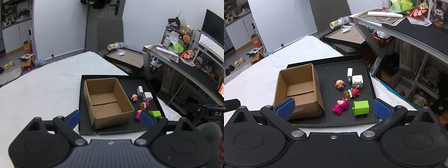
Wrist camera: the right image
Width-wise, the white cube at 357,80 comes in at 1.6 in.
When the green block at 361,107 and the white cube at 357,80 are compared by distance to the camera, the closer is the green block.
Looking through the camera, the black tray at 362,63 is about 22.5 in away.
